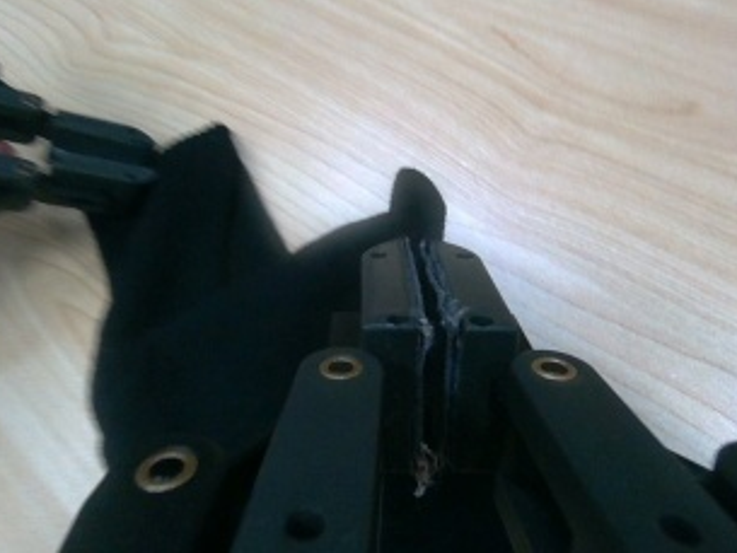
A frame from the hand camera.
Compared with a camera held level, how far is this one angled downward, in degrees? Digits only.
63
